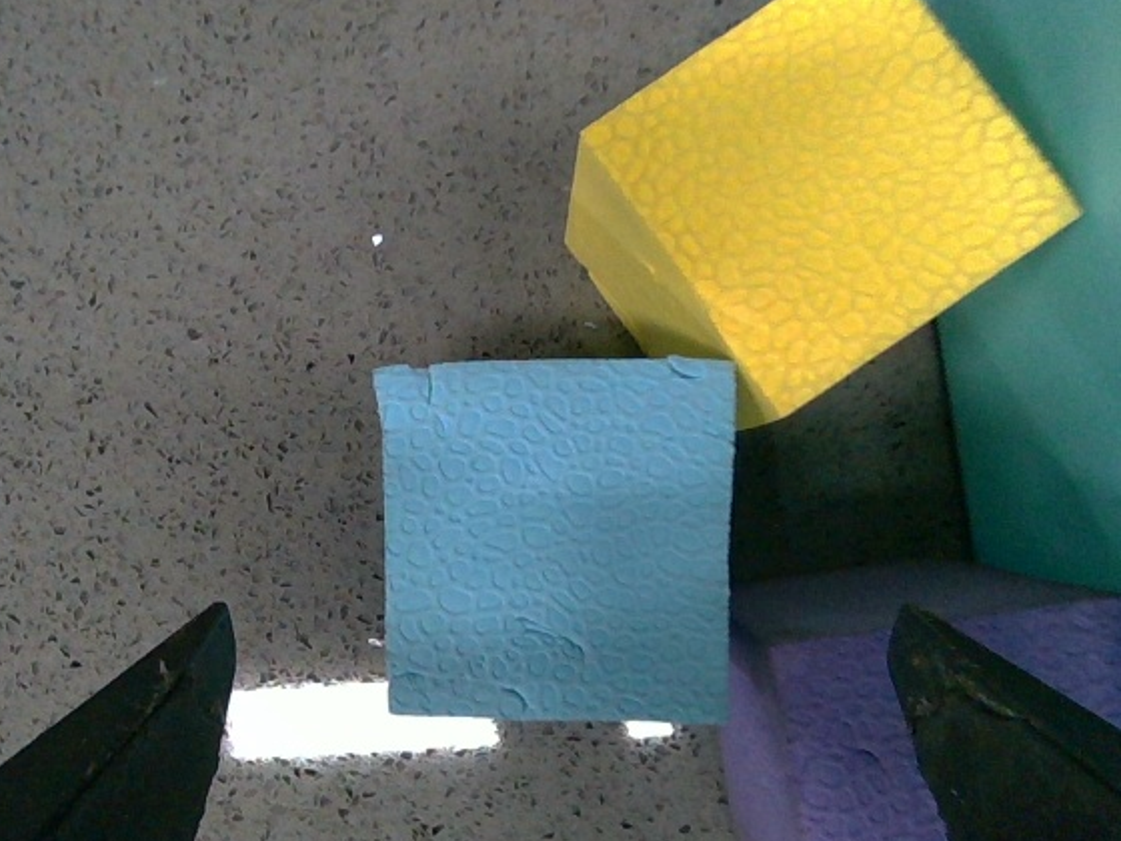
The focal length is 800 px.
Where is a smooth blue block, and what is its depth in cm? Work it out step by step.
Position in the image: (557, 487)
Opposite edges: (554, 361), (554, 719)
Size in pixels = 719 − 361 = 358 px
Real size ≈ 5.8 cm
Distance = focal length × real size / size in pixels = 800 × 5.8 / 358 = 13.0 cm
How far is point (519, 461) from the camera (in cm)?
12.9
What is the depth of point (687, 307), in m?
0.133
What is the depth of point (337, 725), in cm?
18.7
